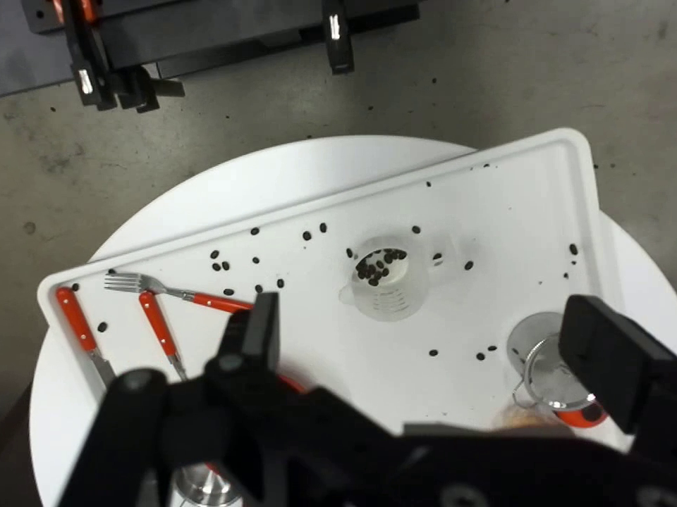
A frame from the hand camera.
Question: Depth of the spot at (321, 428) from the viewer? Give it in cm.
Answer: Around 8.9 centimeters.

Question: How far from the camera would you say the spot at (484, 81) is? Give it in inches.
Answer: It's about 49.9 inches away.

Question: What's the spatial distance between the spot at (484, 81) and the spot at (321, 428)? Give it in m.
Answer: Estimated: 1.309 meters.

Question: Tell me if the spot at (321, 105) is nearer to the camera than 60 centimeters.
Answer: No

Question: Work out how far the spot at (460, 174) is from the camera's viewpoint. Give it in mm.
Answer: Somewhere near 586 millimeters.

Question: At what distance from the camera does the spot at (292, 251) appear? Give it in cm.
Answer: 61.3 centimeters.

